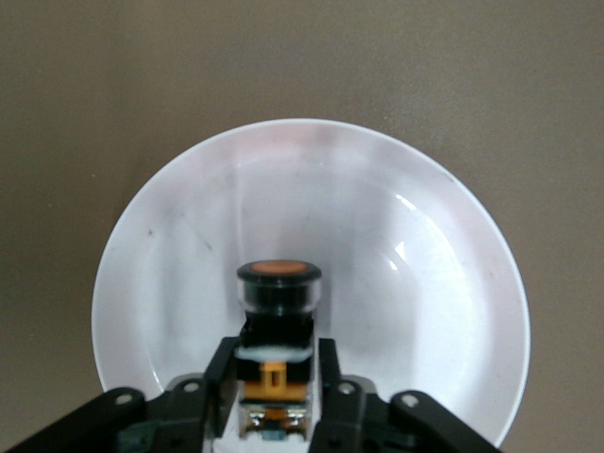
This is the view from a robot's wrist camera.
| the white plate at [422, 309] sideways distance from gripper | right 6.2 cm |
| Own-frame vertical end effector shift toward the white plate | up |
